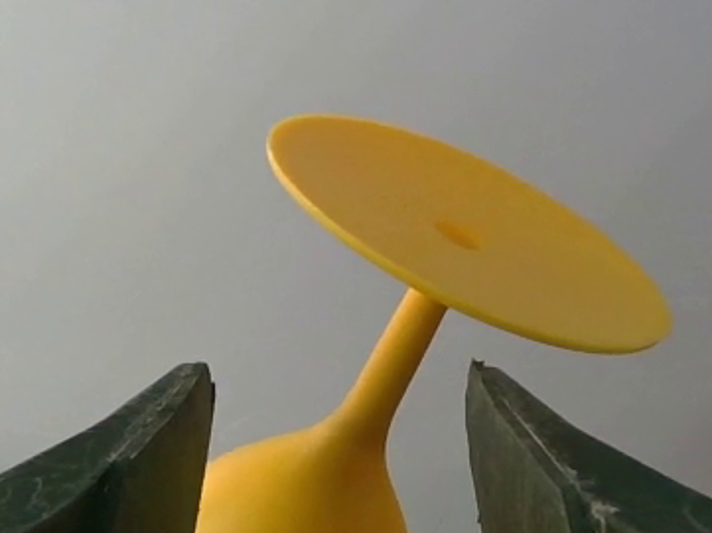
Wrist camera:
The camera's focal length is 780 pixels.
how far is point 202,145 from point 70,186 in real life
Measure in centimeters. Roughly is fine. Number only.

13

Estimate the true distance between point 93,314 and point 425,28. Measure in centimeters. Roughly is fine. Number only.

39

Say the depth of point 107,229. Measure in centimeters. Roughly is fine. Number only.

70

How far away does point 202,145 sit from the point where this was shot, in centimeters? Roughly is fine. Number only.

67

